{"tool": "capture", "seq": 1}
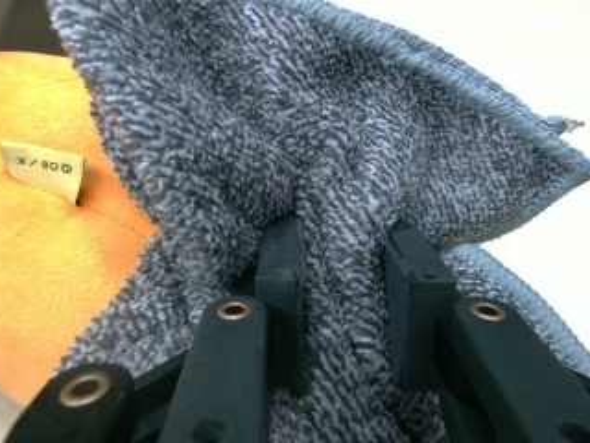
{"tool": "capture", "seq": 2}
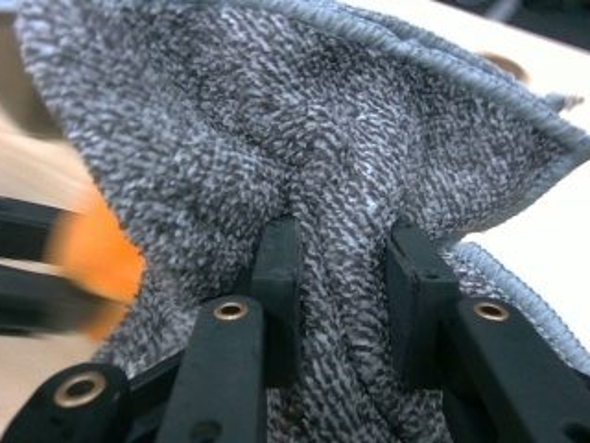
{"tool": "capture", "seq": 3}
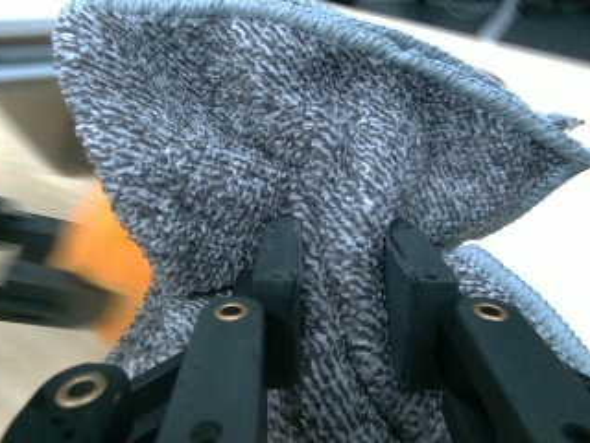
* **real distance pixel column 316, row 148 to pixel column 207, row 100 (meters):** 0.028
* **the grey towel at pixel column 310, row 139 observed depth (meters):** 0.096
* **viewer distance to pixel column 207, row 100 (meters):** 0.094
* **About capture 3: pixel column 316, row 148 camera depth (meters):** 0.096
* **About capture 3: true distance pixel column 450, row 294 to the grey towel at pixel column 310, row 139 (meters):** 0.047
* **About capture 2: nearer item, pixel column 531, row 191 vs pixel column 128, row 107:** pixel column 128, row 107
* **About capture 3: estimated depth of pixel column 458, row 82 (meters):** 0.096
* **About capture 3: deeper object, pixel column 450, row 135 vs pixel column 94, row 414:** pixel column 450, row 135
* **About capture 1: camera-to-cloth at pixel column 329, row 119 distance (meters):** 0.092
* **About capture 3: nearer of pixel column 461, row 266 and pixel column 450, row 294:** pixel column 450, row 294
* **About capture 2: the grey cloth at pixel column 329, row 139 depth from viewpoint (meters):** 0.094
